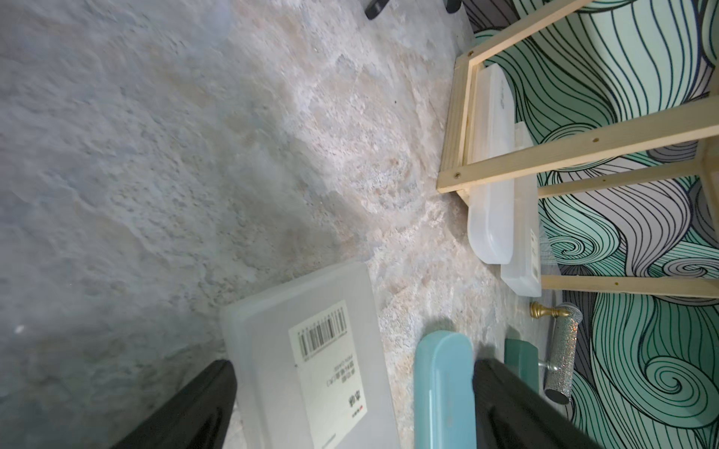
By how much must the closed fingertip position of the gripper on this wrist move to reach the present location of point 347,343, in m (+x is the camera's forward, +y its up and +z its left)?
(0.050, -0.012, 0.004)

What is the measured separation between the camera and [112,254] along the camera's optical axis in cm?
8.6

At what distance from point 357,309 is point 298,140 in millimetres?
99

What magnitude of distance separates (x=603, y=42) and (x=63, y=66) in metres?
0.559

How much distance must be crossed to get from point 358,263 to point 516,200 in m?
0.242

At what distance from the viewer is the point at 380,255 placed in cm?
18.2

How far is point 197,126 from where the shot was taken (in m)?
0.107

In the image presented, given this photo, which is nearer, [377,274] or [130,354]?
[130,354]

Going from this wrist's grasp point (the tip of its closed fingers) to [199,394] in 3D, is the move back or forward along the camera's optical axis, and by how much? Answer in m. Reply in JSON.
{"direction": "back", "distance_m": 0.020}

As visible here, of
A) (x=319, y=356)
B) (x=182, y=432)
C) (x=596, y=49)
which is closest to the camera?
(x=182, y=432)

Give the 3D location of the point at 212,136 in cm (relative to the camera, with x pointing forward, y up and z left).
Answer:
(11.1, 3.8, 6.3)

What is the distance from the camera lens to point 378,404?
159 millimetres

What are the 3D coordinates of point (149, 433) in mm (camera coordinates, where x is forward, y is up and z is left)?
(62, -47, 51)

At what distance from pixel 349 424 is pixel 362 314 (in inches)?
2.18

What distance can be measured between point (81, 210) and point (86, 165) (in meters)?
0.014

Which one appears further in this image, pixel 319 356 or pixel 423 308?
pixel 423 308

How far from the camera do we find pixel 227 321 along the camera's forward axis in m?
0.108

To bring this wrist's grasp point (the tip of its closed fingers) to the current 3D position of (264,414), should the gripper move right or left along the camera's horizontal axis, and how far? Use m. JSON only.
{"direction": "left", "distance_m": 0.039}

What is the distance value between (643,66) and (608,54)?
0.168 feet

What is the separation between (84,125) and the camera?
84mm

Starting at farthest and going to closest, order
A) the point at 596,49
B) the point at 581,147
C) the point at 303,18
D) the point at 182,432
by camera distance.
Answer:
1. the point at 596,49
2. the point at 581,147
3. the point at 303,18
4. the point at 182,432

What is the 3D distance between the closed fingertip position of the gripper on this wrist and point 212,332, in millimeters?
61

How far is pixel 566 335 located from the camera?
21.26 inches

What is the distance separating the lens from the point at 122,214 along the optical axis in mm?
89

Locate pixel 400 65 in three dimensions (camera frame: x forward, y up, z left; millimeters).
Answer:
(222, 135, -40)

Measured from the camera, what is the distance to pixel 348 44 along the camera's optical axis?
178 mm

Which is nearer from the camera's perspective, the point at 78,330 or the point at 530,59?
the point at 78,330
